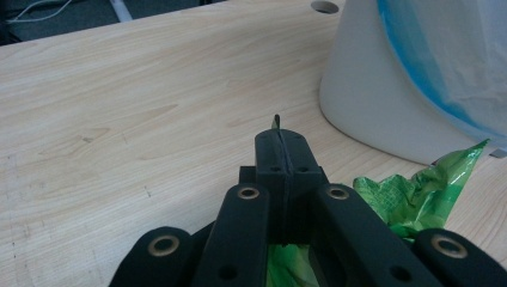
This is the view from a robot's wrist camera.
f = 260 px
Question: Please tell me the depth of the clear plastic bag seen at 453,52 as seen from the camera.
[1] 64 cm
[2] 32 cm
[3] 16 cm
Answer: 3

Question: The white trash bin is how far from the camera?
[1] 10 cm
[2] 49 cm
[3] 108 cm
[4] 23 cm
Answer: 4

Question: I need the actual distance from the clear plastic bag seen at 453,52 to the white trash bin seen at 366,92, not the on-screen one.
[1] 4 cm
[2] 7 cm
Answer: 2

